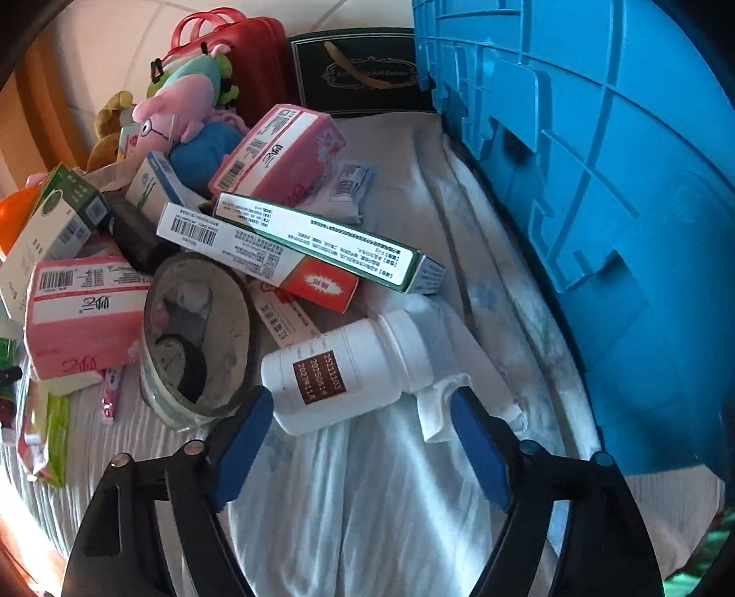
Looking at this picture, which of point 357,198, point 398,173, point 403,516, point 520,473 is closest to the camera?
point 520,473

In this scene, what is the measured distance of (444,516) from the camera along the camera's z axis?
11.1 cm

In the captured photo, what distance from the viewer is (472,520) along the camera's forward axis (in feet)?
0.351

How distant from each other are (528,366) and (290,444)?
0.142 meters

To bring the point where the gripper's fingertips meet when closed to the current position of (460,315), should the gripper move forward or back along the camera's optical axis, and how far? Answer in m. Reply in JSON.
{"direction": "forward", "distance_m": 0.043}

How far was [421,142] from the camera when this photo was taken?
1.016ft

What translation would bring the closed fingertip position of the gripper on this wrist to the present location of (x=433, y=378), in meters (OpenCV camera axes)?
(0.034, -0.005, 0.003)

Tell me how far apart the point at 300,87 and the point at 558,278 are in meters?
0.501

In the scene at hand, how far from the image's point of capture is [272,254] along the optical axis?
149 mm

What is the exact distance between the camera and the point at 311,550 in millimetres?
107

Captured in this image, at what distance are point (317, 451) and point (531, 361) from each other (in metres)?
0.131

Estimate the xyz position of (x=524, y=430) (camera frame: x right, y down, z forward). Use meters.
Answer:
(0.086, 0.062, 0.123)

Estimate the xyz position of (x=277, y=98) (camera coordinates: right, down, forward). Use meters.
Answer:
(-0.154, -0.394, 0.392)

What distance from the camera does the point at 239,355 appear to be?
17.2 cm

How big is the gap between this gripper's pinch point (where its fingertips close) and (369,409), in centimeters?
1.0

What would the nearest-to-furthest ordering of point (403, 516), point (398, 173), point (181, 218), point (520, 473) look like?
point (520, 473) → point (403, 516) → point (181, 218) → point (398, 173)

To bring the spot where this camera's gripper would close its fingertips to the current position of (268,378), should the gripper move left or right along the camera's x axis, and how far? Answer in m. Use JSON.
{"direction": "left", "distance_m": 0.044}

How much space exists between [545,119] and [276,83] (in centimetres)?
49.5

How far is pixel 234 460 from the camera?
72mm

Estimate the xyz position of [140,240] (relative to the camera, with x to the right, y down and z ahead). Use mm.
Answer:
(-172, -56, 166)

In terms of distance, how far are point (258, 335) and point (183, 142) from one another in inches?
9.20

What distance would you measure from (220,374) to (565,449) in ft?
0.709

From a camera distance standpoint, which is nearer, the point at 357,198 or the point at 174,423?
the point at 174,423

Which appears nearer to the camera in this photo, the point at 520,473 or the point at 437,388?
the point at 520,473

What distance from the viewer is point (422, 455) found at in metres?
0.132

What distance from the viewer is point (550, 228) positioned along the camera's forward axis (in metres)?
0.104

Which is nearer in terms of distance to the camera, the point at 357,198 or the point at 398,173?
the point at 357,198
